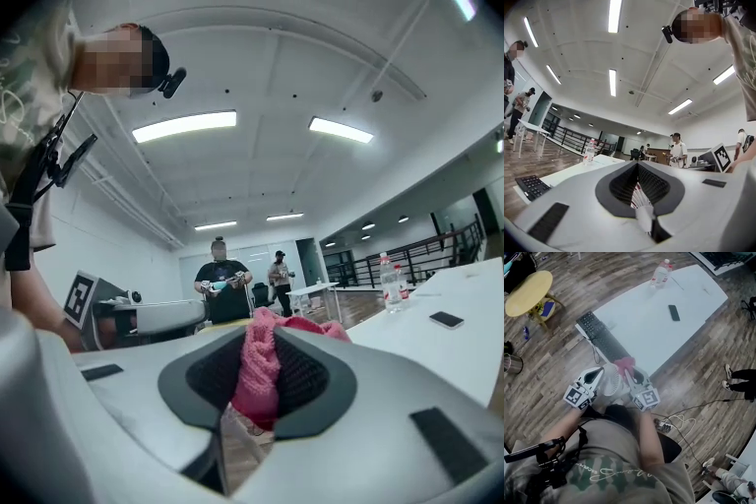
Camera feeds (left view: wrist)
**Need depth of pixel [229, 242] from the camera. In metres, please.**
5.129 m.

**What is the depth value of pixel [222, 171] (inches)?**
125.3 in.

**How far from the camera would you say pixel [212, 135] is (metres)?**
2.193 m.

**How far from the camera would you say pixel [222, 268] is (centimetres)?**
166.5 cm.

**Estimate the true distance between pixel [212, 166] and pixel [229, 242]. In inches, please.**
104.9 in.

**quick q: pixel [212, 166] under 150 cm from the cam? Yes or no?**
No.

